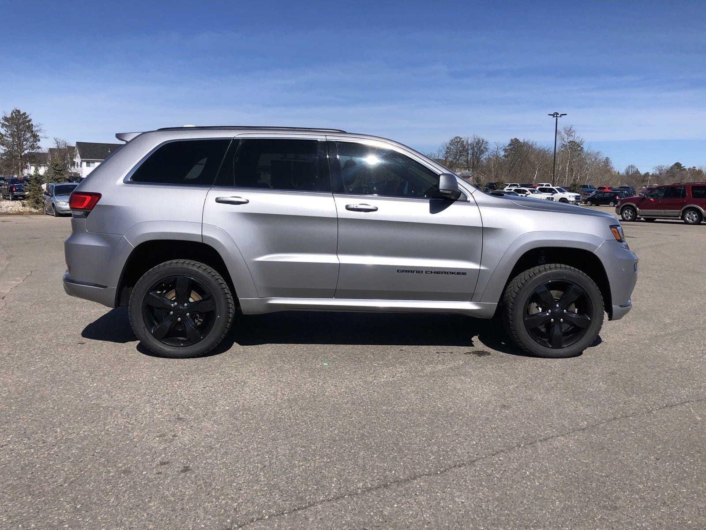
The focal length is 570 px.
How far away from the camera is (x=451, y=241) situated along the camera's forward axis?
4.73 meters

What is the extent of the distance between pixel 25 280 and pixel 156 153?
5112 millimetres

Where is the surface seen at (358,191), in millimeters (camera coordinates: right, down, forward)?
(42, -604, 4746)

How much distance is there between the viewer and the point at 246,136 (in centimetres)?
491

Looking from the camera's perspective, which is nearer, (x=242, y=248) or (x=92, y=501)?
(x=92, y=501)

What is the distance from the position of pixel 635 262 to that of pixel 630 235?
15.5 metres

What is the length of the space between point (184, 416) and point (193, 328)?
1156 millimetres

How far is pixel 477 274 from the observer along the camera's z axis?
477 cm

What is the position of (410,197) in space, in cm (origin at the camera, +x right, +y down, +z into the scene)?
(47, -56, 475)

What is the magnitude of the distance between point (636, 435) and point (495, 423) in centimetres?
84

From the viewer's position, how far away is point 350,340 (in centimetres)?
548

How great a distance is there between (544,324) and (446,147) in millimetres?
77101

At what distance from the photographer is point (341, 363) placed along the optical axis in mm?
4781

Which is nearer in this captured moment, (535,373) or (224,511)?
(224,511)

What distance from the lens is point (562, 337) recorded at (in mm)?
4910

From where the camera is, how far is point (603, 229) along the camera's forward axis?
4887 millimetres

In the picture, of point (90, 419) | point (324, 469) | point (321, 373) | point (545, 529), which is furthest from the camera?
point (321, 373)

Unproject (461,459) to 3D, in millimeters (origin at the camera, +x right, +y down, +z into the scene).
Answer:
(602, 1073, 3178)

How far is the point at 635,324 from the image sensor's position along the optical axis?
631cm

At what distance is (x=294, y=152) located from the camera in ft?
16.0

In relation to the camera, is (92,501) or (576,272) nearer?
(92,501)

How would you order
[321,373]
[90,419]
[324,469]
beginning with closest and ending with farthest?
[324,469] < [90,419] < [321,373]

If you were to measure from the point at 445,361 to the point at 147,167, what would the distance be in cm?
299
